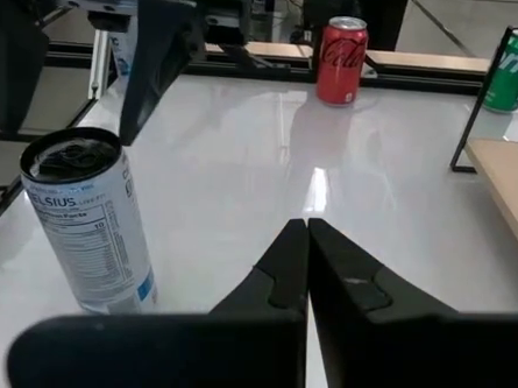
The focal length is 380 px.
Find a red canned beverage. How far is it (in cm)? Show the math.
Position in the image: (346, 34)
Edges: (334, 104), (349, 17)
Span in the image = sqrt((349 - 334)**2 + (104 - 17)**2) = 88 px
Physical span ~ 13.1 cm
Depth = focal length * physical span / span in the image = 380 * 13.1 / 88 = 56.6 cm
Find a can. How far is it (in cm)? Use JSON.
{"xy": [77, 178], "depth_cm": 19.9}
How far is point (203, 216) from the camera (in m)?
0.401
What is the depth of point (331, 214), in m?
0.413
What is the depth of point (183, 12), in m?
0.192
